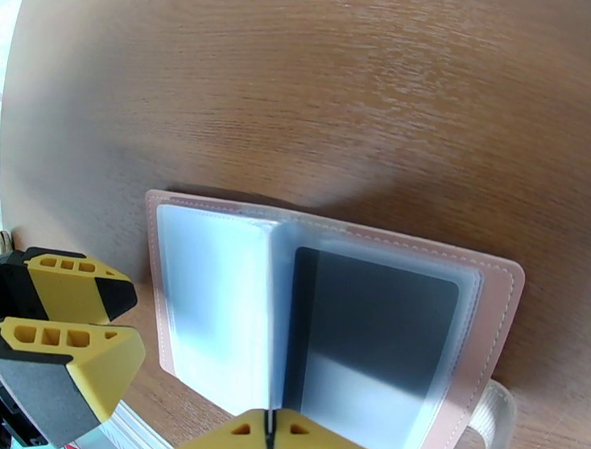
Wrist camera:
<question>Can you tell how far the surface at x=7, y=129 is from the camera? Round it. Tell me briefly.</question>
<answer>Depth: 32 centimeters.</answer>
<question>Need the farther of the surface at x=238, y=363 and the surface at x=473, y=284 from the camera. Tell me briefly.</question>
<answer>My answer is the surface at x=238, y=363.</answer>
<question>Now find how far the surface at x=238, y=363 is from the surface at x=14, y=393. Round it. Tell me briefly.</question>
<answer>It's about 10 centimeters.</answer>
